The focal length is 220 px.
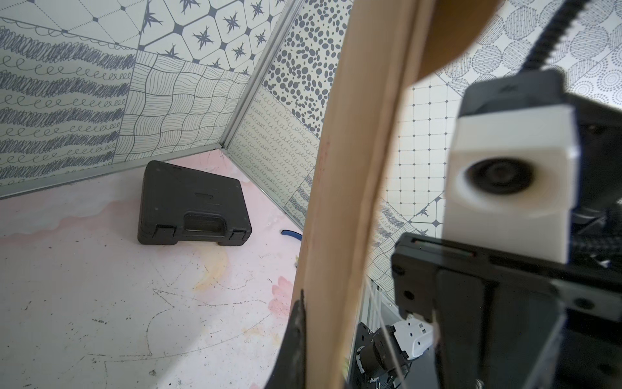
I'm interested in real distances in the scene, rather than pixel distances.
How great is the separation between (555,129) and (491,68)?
0.667 meters

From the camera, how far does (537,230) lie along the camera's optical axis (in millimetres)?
95

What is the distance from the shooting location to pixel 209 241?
0.505 meters

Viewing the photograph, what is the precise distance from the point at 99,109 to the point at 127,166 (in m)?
0.161

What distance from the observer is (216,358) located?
390mm

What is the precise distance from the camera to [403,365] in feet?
1.470

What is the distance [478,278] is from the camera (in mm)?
103

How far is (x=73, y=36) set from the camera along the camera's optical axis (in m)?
0.326

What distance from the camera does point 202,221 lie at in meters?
0.509

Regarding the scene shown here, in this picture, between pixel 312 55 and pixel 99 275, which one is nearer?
pixel 99 275

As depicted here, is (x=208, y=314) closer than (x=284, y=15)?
Yes

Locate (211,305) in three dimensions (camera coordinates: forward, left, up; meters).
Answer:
(0.444, 0.194, -0.221)

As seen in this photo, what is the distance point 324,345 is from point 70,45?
1.688 ft

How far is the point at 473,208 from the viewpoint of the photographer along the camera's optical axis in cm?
10.2

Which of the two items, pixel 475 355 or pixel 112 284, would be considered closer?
pixel 475 355

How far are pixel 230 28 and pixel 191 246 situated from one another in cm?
51.1

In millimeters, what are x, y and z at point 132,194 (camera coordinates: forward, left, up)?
(495, 397, -12)

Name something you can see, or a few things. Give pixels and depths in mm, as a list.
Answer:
- black case (192, 205): 496 mm
